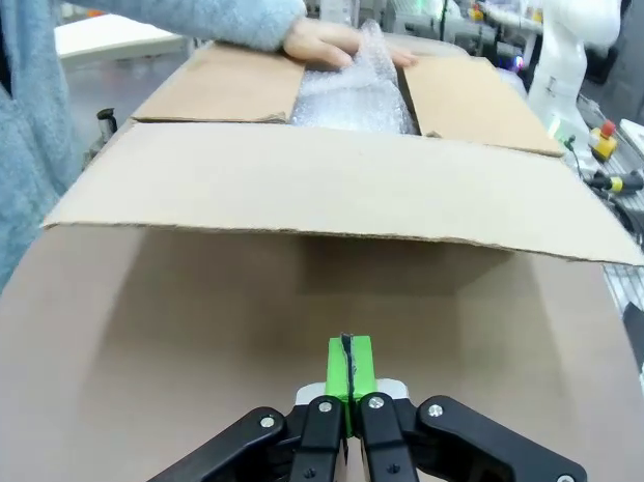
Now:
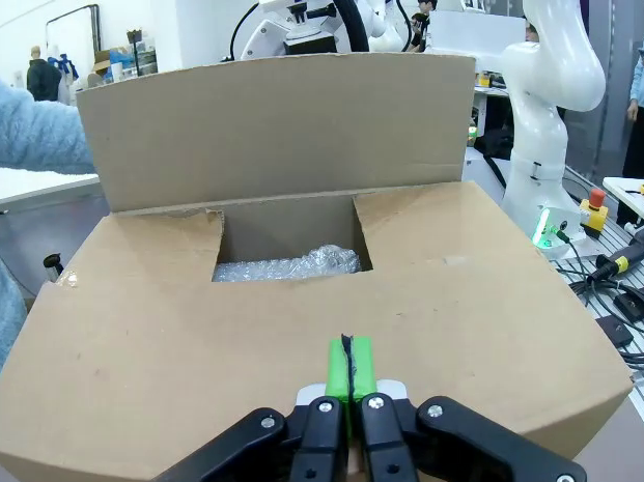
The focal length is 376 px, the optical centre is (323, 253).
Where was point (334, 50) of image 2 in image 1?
out of view
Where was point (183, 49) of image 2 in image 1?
out of view
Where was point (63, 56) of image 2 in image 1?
out of view
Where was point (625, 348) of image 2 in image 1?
hidden
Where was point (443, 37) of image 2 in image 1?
out of view
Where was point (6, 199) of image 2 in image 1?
[76, 52]
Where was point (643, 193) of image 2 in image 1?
out of view
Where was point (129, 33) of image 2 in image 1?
out of view
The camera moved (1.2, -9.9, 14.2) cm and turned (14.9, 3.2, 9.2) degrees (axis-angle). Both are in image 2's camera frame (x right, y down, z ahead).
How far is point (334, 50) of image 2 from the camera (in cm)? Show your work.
In image 1: out of view, so can't triangulate
Depth by eye ≈ 35.9 cm
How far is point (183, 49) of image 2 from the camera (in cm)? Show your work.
In image 1: out of view, so can't triangulate
Depth by eye ≈ 301.3 cm
